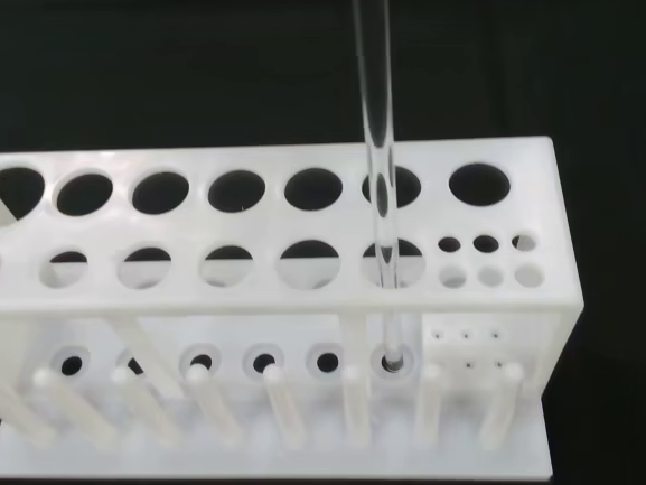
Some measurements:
Farther one, the point at [288, 394] or the point at [184, 448]? Format: JSON

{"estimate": "point at [184, 448]"}

Pick the farther one: the point at [584, 169] or the point at [442, 27]. Format: JSON

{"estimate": "point at [442, 27]"}

How far into the scene is the point at [587, 189], counting from the camera (cm)? Format: JSON

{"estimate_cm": 34.8}

So how far away from us is the point at [253, 35] in this picture (cm)? Format: JSON

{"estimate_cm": 43.6}

i need the depth for the point at [448, 143]
[cm] Format: JSON

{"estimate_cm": 25.5}

